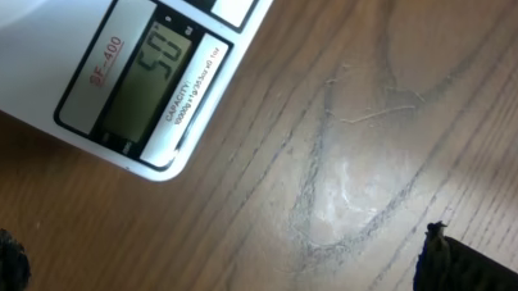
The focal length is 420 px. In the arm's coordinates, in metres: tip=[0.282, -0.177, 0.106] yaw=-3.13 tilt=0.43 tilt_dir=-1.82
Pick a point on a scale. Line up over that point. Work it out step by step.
Scale: pixel (109, 68)
Spot straight below the gripper: (196, 170)
Gap right in the picture ≈ -0.038 m
Gap up in the picture ≈ 0.049 m
Picture right, in the arm's axes = (cos(yaw), sin(yaw)) = (cos(-3.13), sin(-3.13)) = (-1.000, -0.012)
Picture up, in the arm's axes = (-sin(yaw), cos(yaw)) = (0.012, -1.000)
Move = gap right × picture right + gap up × picture up = -0.038 × (-1.000, -0.012) + 0.049 × (0.012, -1.000) = (0.039, -0.049) m
Goal = tip + move = (0.282, -0.177) + (0.039, -0.049) = (0.321, -0.226) m
Length of the move = √(0.039² + (-0.049)²) = 0.063 m
Lined up before moving (within 0.02 m)? 0.063 ≥ 0.02, so no
